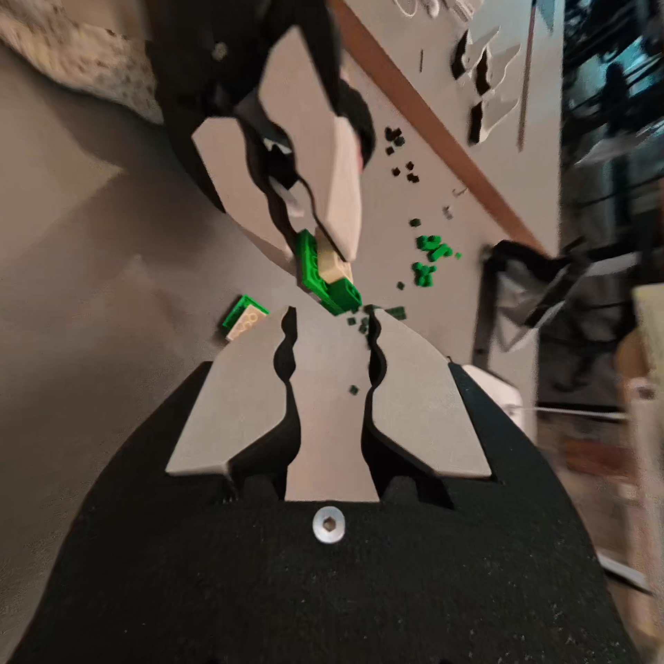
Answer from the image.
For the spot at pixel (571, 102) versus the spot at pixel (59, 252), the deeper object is the spot at pixel (571, 102).
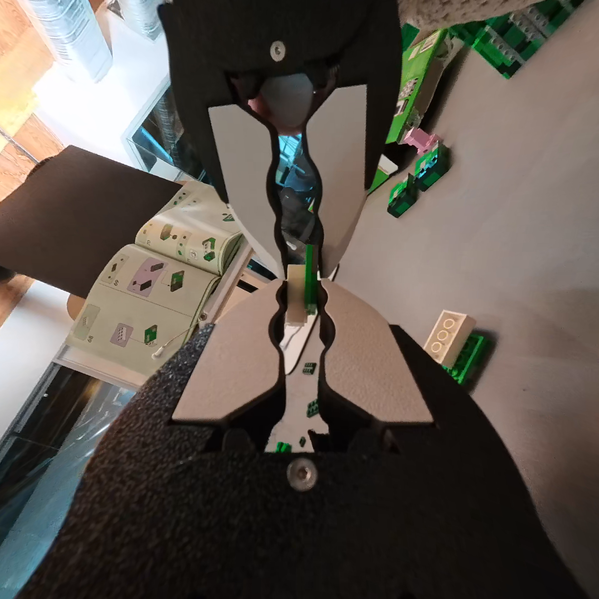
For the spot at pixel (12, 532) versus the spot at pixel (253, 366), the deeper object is the spot at pixel (12, 532).
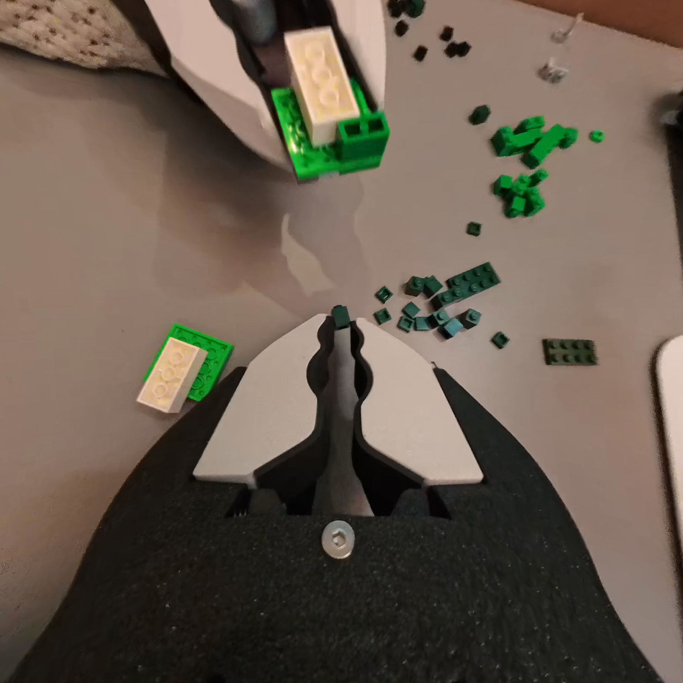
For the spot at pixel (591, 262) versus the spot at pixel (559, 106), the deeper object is the spot at pixel (559, 106).
